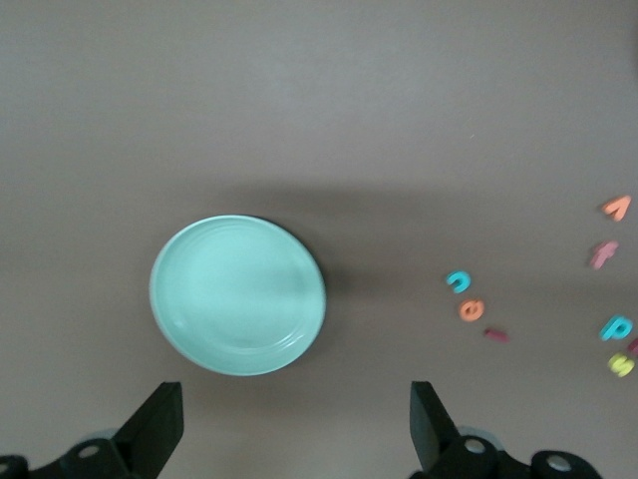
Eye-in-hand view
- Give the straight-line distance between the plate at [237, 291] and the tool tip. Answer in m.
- 0.305 m
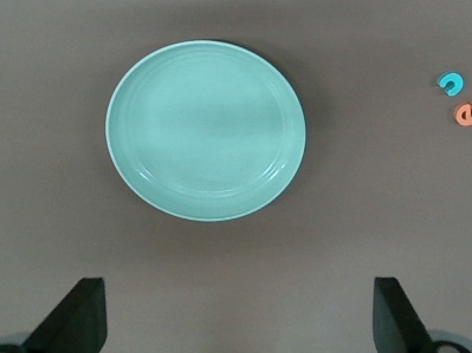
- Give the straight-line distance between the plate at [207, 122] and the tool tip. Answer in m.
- 0.316 m
